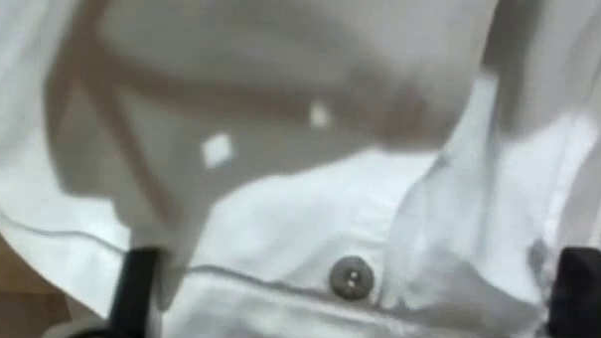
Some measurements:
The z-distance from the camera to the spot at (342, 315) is 14.4 centimeters.
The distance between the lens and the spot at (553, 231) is 15.0 centimeters.
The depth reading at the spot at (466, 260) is 14.8 centimeters.
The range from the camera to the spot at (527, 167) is 14.7 centimeters.
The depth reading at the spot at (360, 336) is 14.5 centimeters.
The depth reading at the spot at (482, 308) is 14.8 centimeters.
